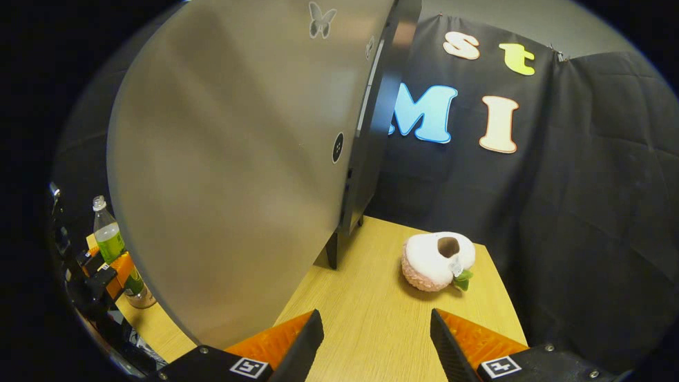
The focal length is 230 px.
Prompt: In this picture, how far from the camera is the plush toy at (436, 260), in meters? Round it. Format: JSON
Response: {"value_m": 0.39}

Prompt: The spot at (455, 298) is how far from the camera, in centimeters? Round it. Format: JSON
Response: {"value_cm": 38}

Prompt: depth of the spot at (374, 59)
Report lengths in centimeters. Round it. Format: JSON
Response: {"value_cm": 31}

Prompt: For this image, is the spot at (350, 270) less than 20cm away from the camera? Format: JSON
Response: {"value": false}

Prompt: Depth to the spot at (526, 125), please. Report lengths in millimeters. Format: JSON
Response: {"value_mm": 637}

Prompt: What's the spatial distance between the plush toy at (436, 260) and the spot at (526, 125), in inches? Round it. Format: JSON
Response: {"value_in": 31}

